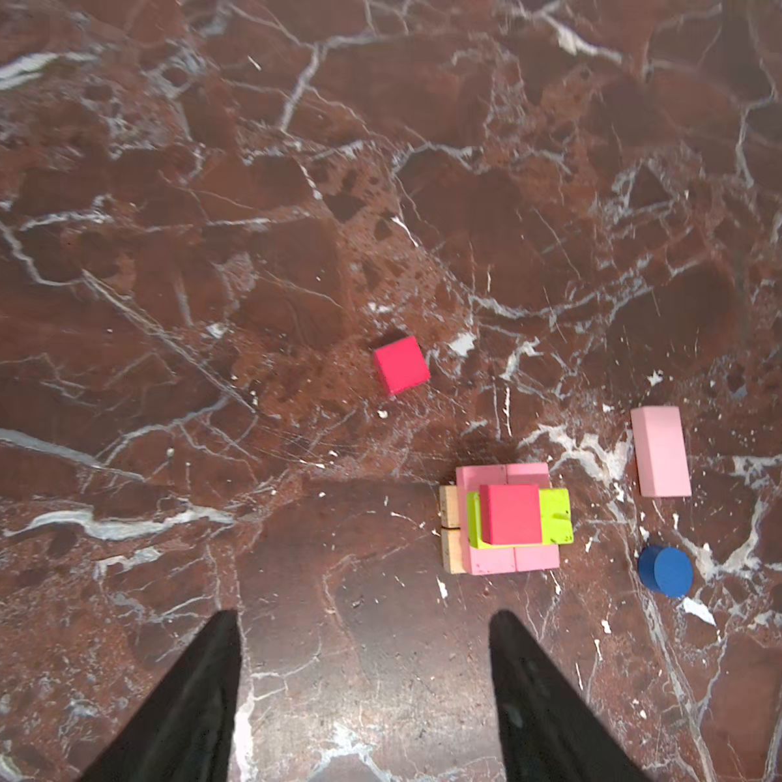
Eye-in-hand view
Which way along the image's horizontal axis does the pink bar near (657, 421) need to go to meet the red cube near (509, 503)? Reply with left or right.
left
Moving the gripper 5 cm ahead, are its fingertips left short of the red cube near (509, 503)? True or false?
true
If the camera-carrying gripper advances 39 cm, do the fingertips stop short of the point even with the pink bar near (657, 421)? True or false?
false
